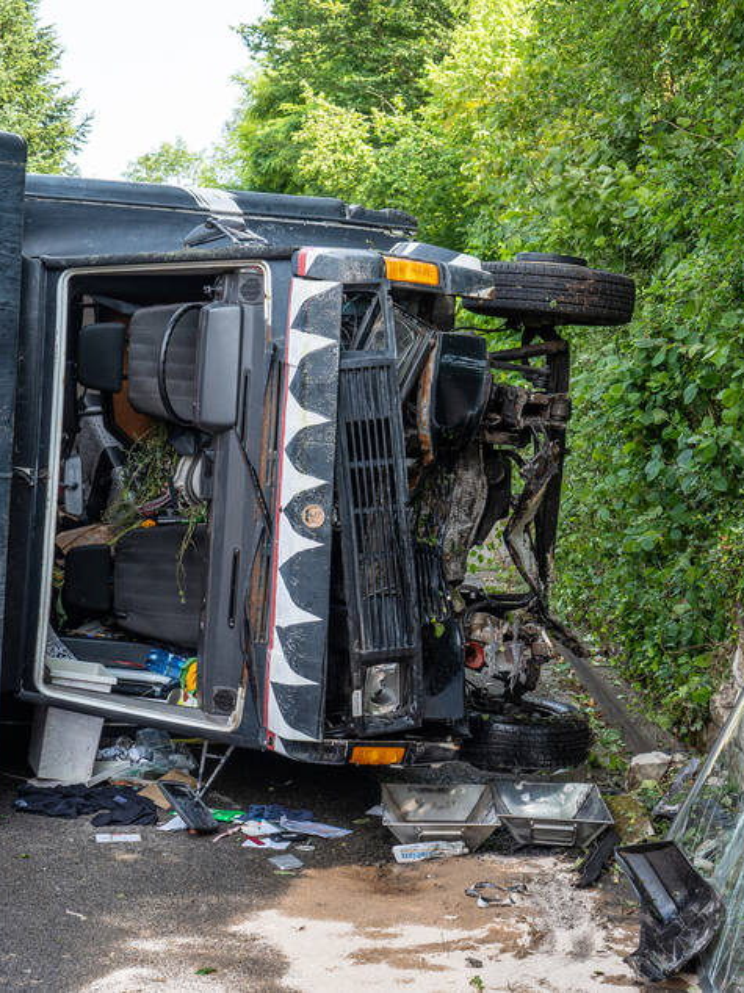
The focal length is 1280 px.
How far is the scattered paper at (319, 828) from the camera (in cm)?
600.8
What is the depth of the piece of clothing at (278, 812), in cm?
620.3
